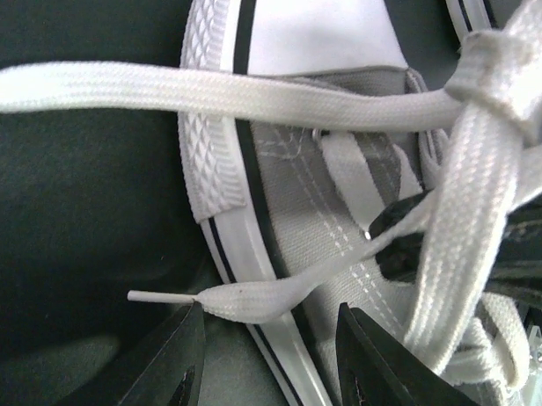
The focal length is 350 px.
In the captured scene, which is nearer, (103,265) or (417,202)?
(417,202)

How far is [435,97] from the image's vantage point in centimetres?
8.7

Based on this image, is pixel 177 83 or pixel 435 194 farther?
pixel 177 83

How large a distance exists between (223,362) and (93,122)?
0.265 ft

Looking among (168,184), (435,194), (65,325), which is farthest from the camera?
(168,184)

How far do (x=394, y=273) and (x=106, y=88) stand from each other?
0.256 ft

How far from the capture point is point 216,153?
0.290 ft

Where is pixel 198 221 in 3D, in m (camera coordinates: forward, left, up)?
(0.097, 0.020, -0.005)

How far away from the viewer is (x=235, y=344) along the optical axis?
0.366 feet

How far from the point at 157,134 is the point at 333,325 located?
0.253 feet

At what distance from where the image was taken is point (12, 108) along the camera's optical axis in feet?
0.254

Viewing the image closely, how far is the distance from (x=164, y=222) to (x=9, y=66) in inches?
2.07

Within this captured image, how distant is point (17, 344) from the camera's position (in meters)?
0.075

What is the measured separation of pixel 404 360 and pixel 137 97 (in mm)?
83

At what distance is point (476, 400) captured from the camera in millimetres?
90

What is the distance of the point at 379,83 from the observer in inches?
4.21

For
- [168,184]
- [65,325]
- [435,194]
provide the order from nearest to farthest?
[435,194], [65,325], [168,184]

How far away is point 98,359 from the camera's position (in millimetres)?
85

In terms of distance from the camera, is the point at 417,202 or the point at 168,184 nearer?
the point at 417,202

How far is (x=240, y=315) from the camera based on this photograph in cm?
9.3

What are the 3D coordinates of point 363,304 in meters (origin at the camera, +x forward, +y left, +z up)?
(0.105, -0.028, -0.031)

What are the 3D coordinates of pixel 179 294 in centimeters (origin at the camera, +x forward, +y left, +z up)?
(10.1, 2.7, -2.7)

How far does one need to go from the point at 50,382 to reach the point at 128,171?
54 millimetres
